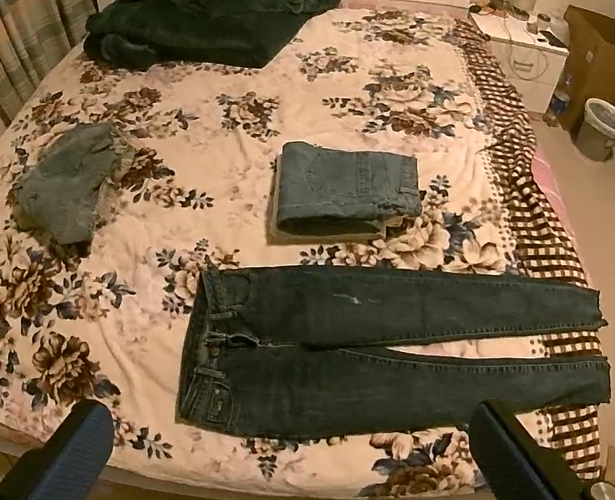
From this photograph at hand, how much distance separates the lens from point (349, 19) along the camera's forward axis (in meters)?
1.578

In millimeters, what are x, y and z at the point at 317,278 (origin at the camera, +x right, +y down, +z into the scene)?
(20, 56, 860)

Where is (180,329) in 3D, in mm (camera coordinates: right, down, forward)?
(-252, 156, 818)

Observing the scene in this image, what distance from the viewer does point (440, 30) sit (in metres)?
1.545

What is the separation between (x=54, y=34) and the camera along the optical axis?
1.580m

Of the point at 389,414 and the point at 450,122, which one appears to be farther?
the point at 450,122

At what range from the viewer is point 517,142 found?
112.2 cm

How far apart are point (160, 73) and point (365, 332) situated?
113.3 centimetres

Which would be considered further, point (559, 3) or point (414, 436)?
point (559, 3)

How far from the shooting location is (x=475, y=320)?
0.810 metres

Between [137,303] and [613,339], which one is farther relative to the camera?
[613,339]

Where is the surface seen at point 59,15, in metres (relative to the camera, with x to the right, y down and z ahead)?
(-1.161, -1.141, 1.579)

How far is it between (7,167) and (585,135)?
8.001ft

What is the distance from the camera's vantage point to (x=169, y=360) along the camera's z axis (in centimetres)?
78.2

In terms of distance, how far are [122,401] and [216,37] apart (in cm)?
117.9

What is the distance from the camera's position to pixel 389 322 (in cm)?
80.7

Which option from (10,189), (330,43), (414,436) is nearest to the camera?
(414,436)

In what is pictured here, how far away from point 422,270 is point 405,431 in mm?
332

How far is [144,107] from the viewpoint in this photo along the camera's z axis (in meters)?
1.233

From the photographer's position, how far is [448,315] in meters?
0.817

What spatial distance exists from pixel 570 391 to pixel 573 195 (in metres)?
1.293

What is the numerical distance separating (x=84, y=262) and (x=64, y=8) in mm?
1521

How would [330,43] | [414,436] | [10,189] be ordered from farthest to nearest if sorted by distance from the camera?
1. [330,43]
2. [10,189]
3. [414,436]
